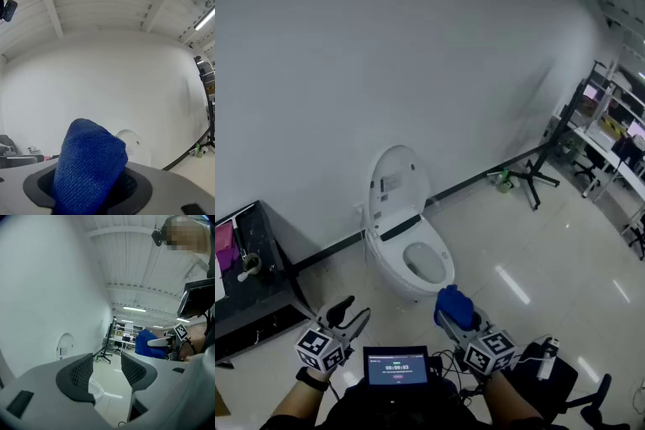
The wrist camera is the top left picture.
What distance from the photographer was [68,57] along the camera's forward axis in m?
0.917

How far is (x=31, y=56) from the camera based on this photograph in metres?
0.829

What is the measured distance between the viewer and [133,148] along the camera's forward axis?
2.622ft

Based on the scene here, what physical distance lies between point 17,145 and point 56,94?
3.040 feet

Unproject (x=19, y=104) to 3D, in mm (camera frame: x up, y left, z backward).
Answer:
(62, 1163, -702)

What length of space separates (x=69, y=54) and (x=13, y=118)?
3.924 ft

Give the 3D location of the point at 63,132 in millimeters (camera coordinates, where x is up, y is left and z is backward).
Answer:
(-285, 473, -787)

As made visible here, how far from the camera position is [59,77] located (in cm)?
85.8

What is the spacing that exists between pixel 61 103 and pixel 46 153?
64.4 cm

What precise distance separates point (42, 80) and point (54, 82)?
0.189m

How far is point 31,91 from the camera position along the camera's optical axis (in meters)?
0.766

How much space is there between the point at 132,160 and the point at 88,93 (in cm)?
86.6

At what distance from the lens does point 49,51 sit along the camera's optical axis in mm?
889

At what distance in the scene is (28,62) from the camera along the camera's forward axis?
808 mm

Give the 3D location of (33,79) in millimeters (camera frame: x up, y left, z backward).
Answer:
(415, 966, -791)

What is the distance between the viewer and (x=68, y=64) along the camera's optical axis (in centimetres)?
90.2

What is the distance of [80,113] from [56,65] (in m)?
0.732

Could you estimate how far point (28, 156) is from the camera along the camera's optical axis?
0.132 metres
